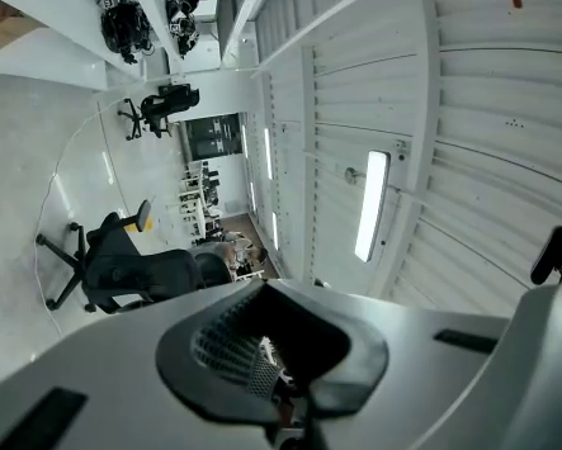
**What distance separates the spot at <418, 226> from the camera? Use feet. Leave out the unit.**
5.4

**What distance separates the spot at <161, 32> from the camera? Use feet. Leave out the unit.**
1.7

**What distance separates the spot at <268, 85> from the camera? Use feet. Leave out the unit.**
11.4

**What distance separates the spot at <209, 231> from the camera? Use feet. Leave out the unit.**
13.0

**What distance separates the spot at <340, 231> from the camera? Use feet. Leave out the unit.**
9.6

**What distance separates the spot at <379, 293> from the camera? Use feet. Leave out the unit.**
7.1

